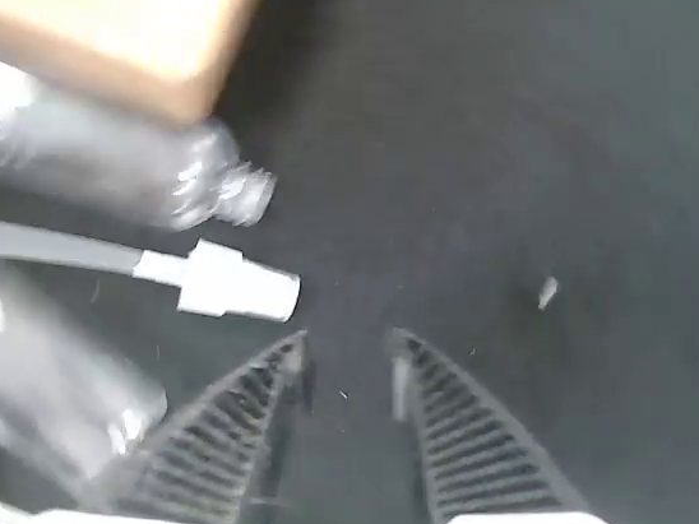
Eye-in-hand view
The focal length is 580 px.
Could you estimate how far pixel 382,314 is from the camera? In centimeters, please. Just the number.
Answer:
24.4
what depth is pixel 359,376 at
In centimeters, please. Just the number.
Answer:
24.0
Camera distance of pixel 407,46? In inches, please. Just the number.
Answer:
9.8
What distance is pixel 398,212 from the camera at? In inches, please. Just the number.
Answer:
9.7
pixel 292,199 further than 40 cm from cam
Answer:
no
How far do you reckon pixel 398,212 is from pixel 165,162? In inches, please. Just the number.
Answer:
3.8
